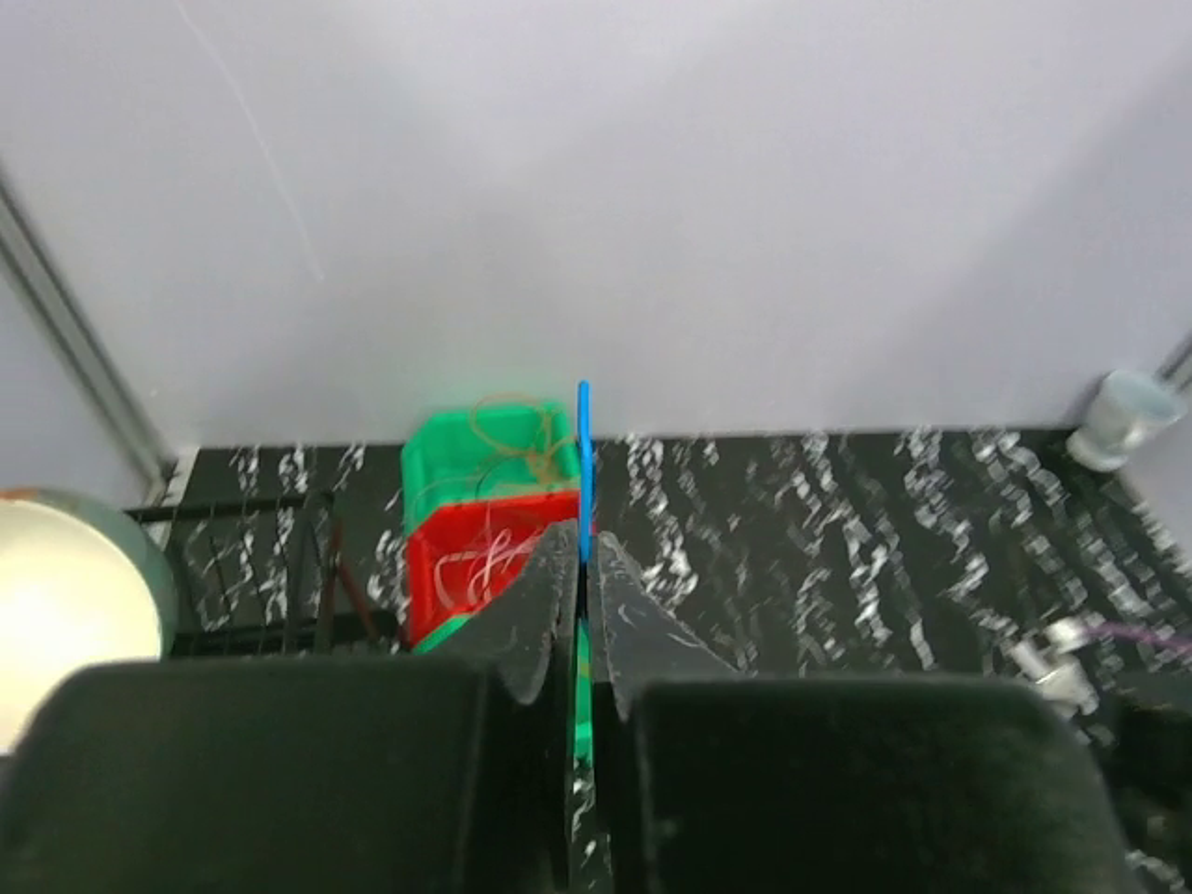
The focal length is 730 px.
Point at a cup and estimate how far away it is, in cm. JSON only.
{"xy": [1137, 405], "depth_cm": 86.2}
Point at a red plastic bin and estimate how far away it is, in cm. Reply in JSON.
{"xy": [466, 554], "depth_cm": 73.9}
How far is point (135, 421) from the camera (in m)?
0.762
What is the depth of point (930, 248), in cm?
70.8
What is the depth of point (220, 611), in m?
0.691
